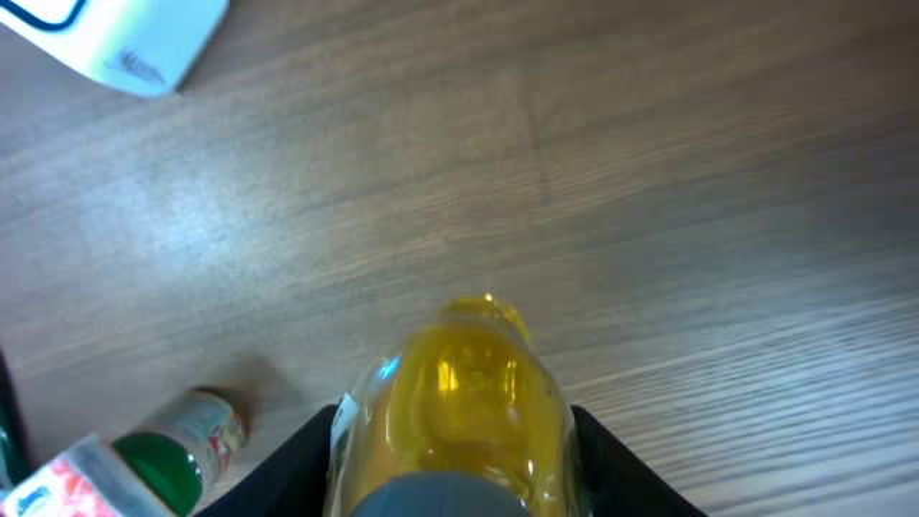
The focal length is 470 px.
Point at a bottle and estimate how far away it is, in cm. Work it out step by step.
Pixel: (177, 451)
Endpoints: (145, 484), (226, 403)
Apparent size = √((226 − 145)² + (484 − 403)²) = 115 px
Real size ≈ 7.5 cm
Depth = focal length × real size ÷ apparent size = 470 × 7.5 ÷ 115 = 30.7 cm
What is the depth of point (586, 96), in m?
0.292
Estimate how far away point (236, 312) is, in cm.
33.4
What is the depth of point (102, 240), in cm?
33.0
